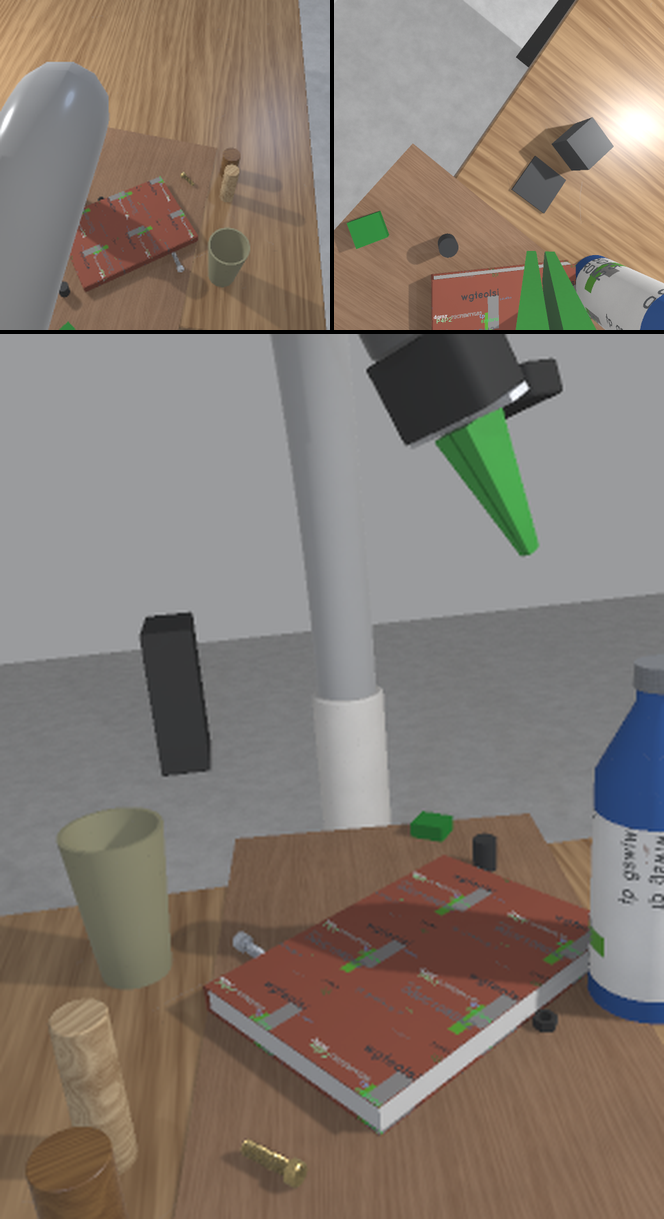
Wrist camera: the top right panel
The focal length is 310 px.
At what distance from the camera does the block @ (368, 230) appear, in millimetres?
About 296 mm

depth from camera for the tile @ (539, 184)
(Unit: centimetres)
About 34.9 cm

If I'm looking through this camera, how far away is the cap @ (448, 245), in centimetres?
About 30.0 cm

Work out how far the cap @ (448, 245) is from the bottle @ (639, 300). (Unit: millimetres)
About 178 mm

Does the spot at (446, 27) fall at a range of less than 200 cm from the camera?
Yes

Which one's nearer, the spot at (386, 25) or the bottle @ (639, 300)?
The bottle @ (639, 300)

